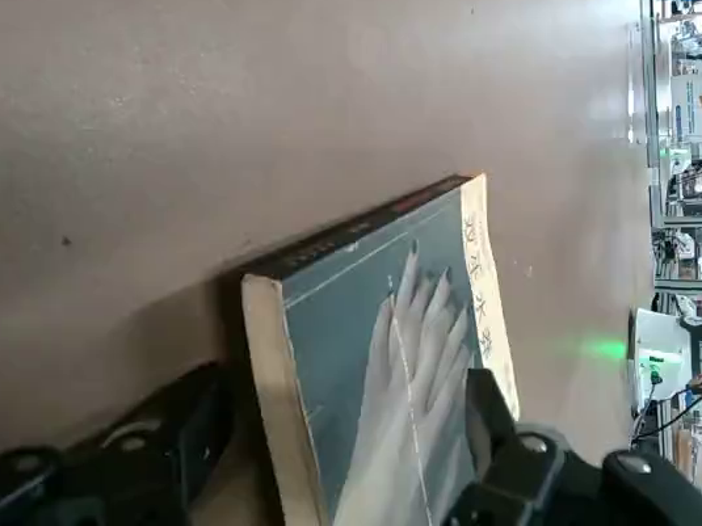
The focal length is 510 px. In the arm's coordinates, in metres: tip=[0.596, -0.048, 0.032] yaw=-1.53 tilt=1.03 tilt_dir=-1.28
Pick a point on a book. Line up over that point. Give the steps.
Book: at (371, 315)
Going straight down, the gripper lands at: (345, 382)
Offset right in the picture ≈ 0.021 m
Offset up in the picture ≈ 0.018 m
Picture right, in the arm's axes = (cos(yaw), sin(yaw)) = (cos(-1.53), sin(-1.53)) = (0.041, -0.999)
Picture up, in the arm's axes = (-sin(yaw), cos(yaw)) = (0.999, 0.041)
Move = offset right × picture right + offset up × picture up = 0.021 × (0.041, -0.999) + 0.018 × (0.999, 0.041) = (0.019, -0.020) m
New position = tip + move = (0.596, -0.048) + (0.019, -0.020) = (0.615, -0.068) m
Distance to move = √(0.019² + (-0.020)²) = 0.028 m
Lined up to begin with (within 0.02 m)? 0.028 ≥ 0.02, so no
